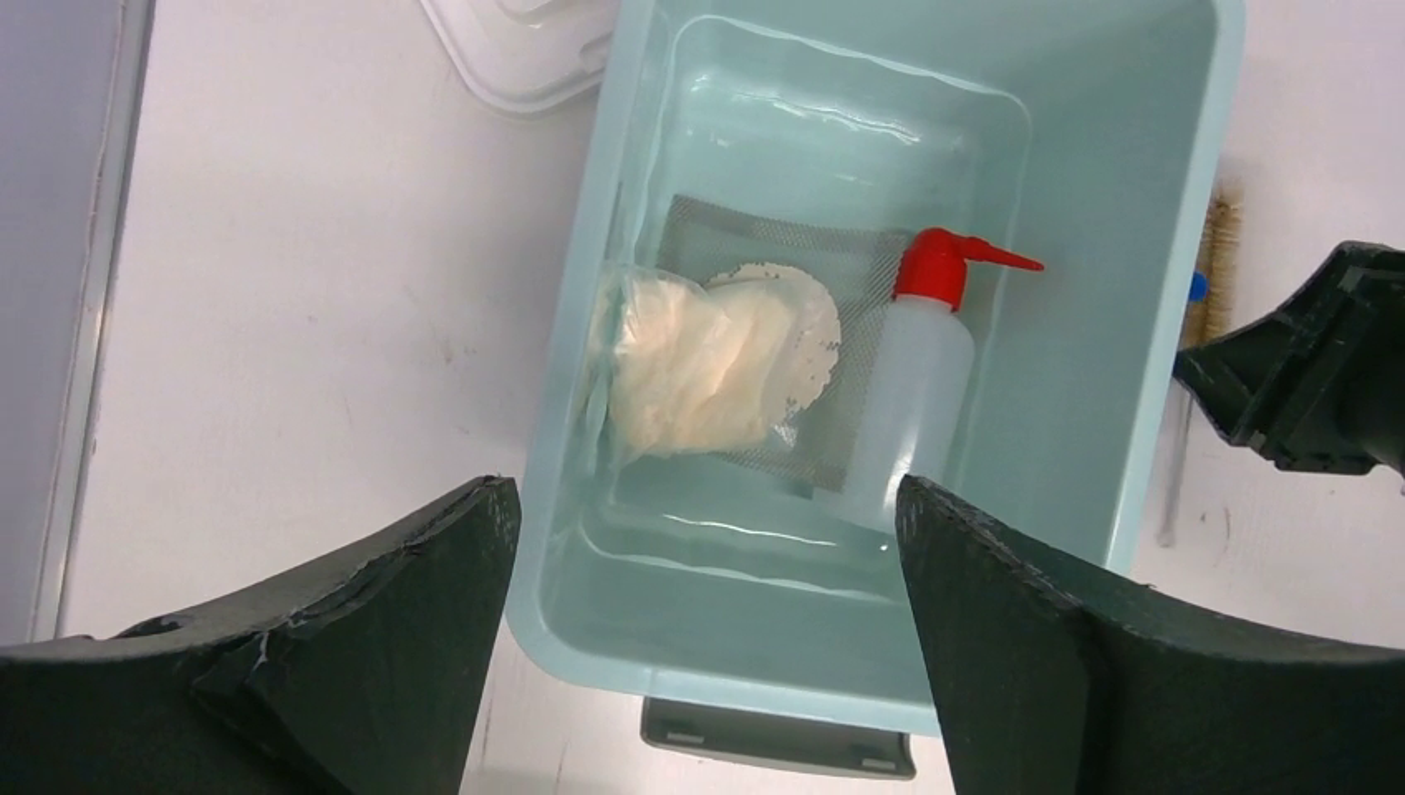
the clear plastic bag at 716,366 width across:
9.4 cm
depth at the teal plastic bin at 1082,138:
30.9 cm
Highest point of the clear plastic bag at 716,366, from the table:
4.8 cm
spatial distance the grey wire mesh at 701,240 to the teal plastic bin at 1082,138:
18.1 cm
